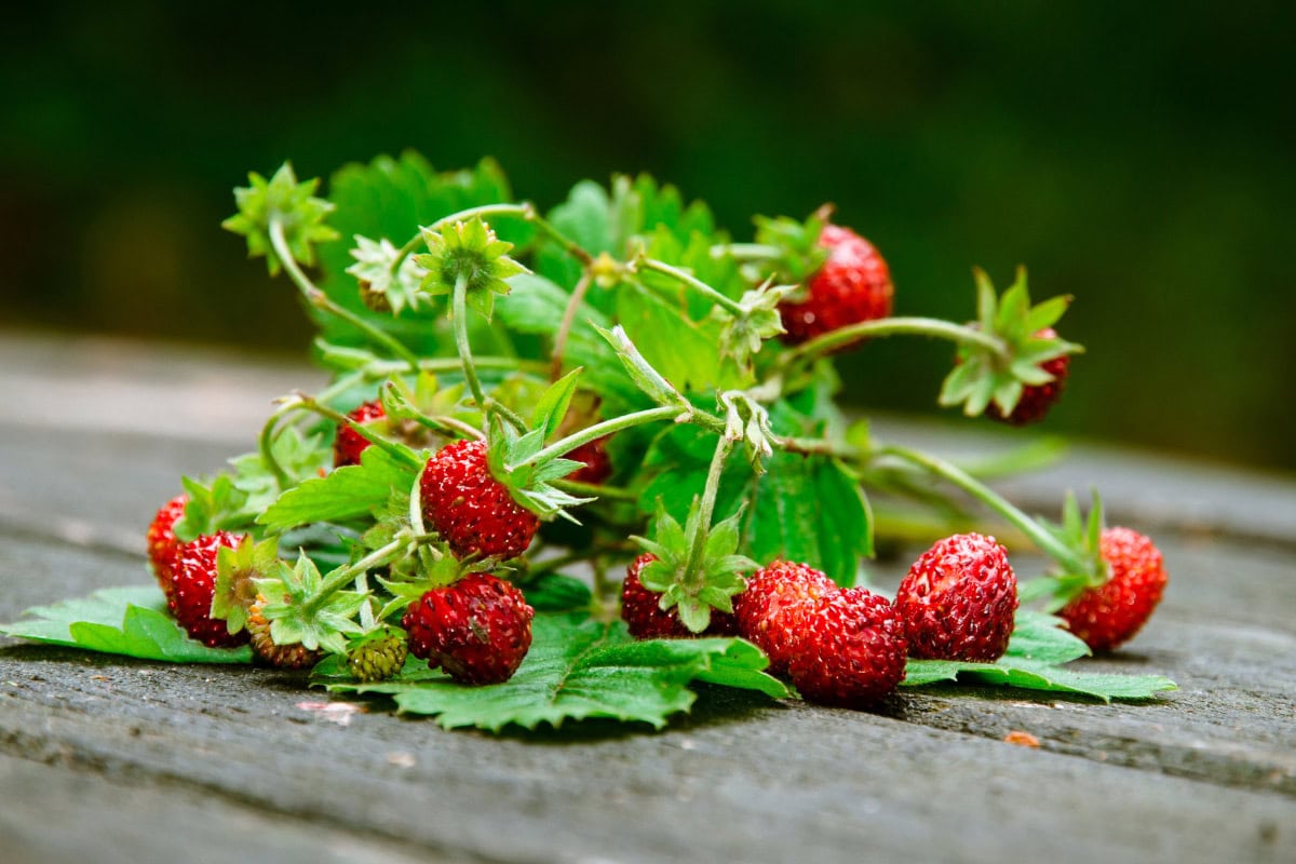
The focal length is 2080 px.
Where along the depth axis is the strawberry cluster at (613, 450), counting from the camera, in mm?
295 mm, roughly.
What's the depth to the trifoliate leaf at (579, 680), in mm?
Close to 240 mm.
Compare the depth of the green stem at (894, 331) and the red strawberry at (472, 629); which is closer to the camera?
The red strawberry, I think.
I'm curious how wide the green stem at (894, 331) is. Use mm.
It measures about 2 mm.
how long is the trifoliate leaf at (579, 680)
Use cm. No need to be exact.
Around 5 cm long.
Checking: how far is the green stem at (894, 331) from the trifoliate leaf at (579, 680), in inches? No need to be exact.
Roughly 3 in in a straight line.
